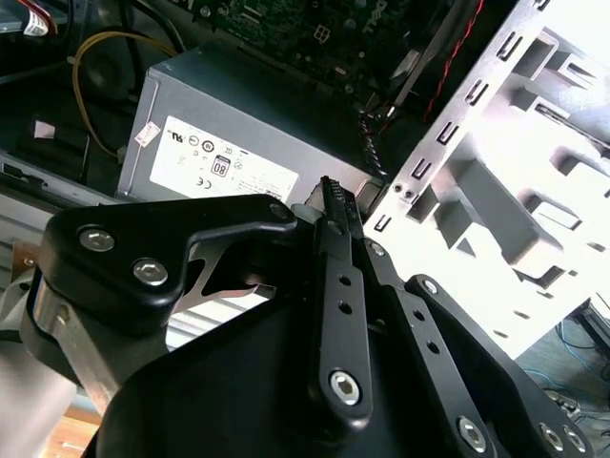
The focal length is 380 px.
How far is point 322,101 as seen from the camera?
0.32 meters

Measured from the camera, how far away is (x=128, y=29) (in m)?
0.31

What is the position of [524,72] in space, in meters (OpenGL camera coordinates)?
(0.175, 0.121, -0.296)

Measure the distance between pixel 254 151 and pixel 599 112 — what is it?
0.33m

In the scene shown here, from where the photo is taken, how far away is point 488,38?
6.67 inches

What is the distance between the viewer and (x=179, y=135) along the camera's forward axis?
0.674ft

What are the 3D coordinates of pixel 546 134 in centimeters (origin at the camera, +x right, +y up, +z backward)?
(22.6, 8.6, -34.8)

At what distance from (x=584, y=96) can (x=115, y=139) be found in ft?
1.33

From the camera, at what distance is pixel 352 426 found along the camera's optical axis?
0.06 m

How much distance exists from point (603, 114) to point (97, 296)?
1.392 feet

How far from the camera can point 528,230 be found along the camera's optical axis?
0.26 metres

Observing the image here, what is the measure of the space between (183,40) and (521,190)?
350mm

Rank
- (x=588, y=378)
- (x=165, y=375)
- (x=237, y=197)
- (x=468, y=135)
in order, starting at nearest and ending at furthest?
(x=165, y=375), (x=237, y=197), (x=468, y=135), (x=588, y=378)

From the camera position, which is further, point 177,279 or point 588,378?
point 588,378

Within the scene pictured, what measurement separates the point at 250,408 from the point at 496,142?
1.201ft

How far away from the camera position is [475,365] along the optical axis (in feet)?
0.32

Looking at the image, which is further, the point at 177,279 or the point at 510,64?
the point at 510,64

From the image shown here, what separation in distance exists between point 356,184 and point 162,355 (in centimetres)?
16.3

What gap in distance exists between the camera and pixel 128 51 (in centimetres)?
32.3

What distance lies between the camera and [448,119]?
0.18 meters

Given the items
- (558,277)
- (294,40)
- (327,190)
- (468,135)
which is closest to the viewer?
(327,190)

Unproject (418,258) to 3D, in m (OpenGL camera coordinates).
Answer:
(0.133, -0.037, -0.437)
